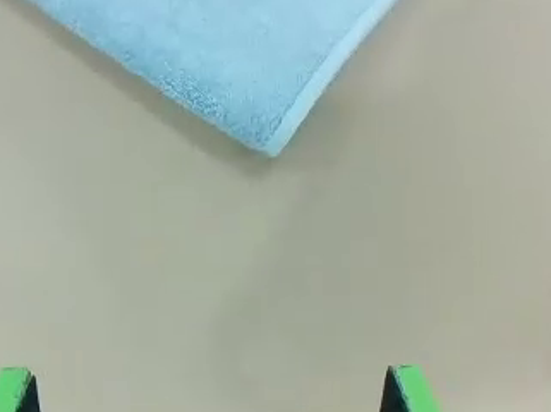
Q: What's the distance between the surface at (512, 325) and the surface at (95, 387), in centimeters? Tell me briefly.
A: The Euclidean distance from the surface at (512, 325) to the surface at (95, 387) measures 23.2 centimeters.
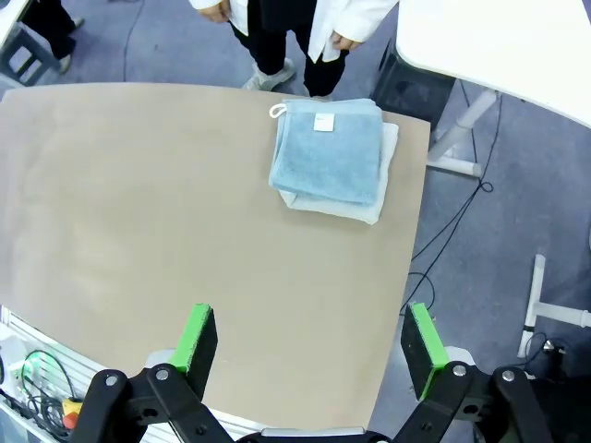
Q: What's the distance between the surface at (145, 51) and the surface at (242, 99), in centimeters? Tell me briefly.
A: The Euclidean distance from the surface at (145, 51) to the surface at (242, 99) measures 155.7 centimeters.
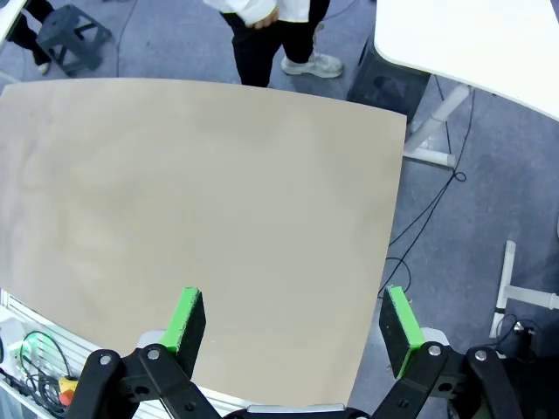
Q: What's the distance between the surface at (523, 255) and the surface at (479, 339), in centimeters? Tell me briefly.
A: The Euclidean distance from the surface at (523, 255) to the surface at (479, 339) measures 51.0 centimeters.
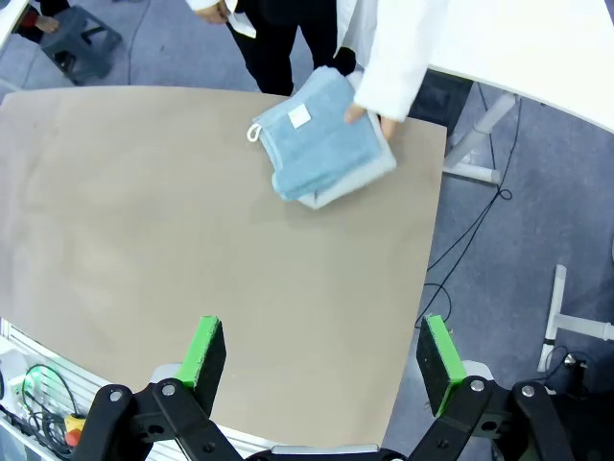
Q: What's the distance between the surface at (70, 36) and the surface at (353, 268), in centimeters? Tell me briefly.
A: The Euclidean distance from the surface at (70, 36) to the surface at (353, 268) measures 185.6 centimeters.
